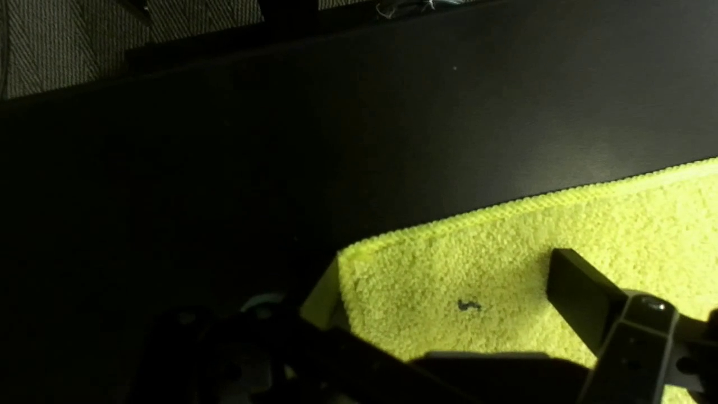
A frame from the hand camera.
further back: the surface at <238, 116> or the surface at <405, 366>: the surface at <238, 116>
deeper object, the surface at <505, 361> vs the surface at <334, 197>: the surface at <334, 197>
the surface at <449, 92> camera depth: 0.145m
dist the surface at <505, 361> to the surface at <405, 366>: 0.027m
